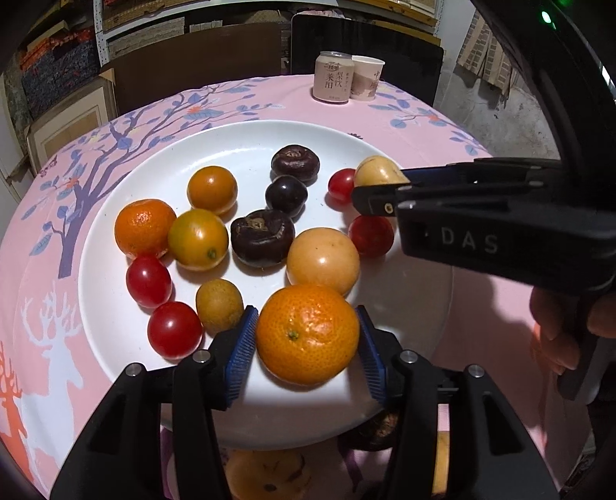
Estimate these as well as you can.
The breadth of the tangerine at [307, 335] is about 4.3 centimeters.
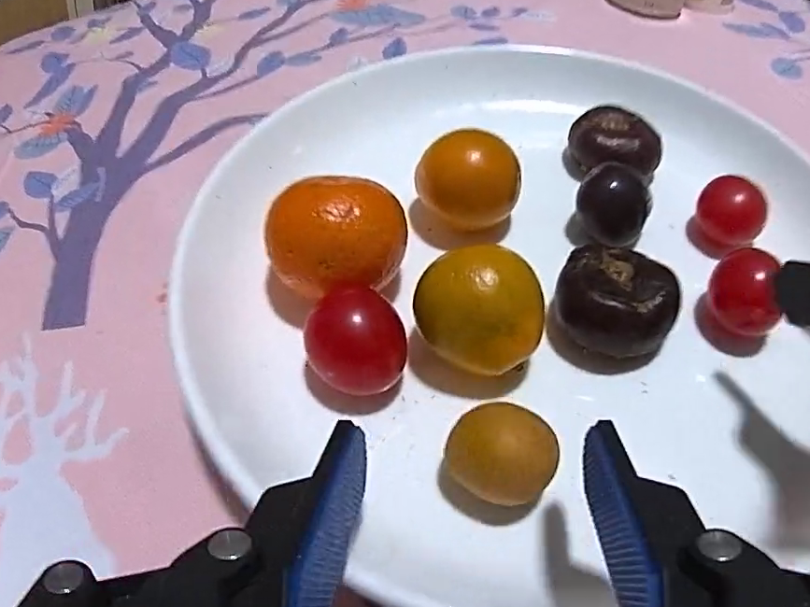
The breadth of the small brown-yellow fruit at [499, 448] is about 2.8 centimeters.
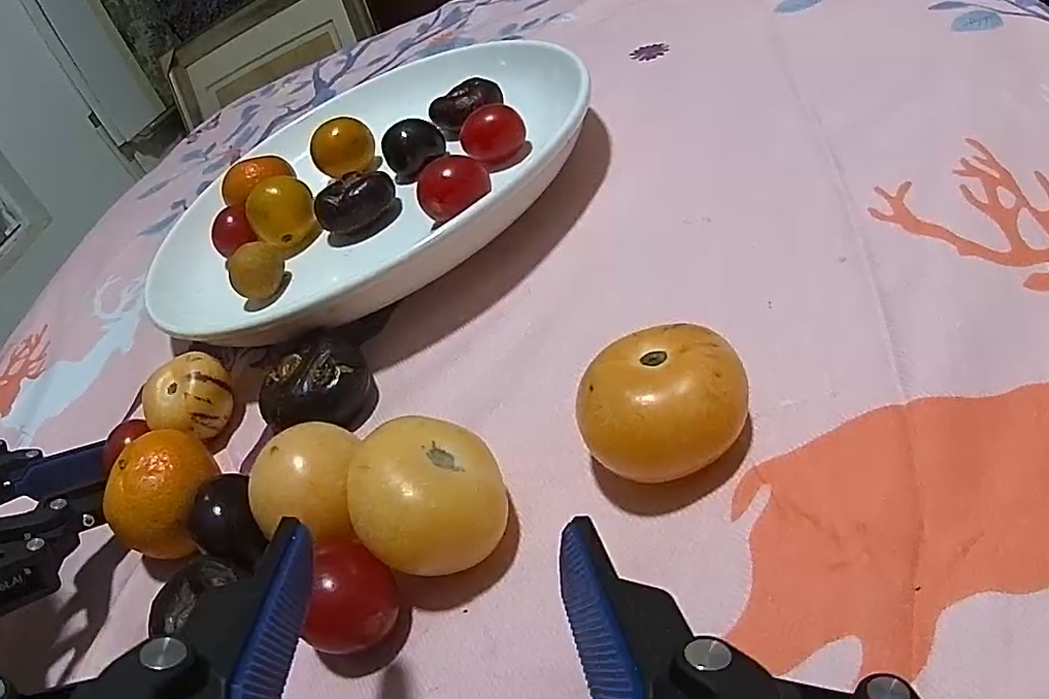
The breadth of the yellow round fruit at [426, 487] is about 4.0 centimeters.
